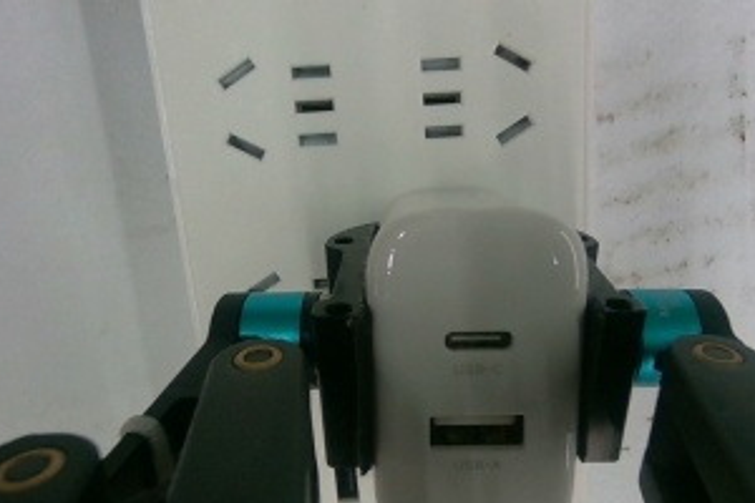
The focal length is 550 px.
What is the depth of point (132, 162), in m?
0.14
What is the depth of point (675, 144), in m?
0.14
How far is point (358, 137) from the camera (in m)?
0.11
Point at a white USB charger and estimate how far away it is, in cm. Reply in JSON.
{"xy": [474, 378], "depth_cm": 8.5}
